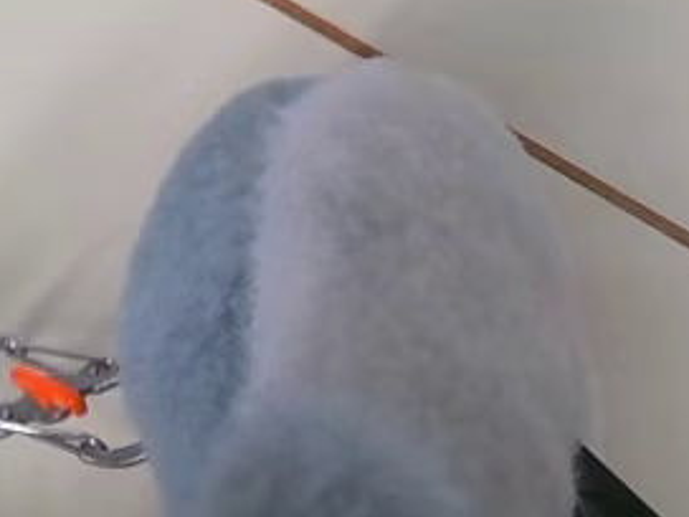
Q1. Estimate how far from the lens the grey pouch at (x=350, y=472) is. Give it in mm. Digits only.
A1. 59

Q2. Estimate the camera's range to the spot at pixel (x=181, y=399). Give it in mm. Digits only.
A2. 71

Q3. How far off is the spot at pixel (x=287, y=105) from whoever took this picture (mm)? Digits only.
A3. 83

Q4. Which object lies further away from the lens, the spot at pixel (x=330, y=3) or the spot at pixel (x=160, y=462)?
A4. spot at pixel (x=330, y=3)

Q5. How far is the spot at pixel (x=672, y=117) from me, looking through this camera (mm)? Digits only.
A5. 167

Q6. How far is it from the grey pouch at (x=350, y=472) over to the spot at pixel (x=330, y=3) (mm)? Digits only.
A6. 122

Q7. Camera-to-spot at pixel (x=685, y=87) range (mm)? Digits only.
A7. 170

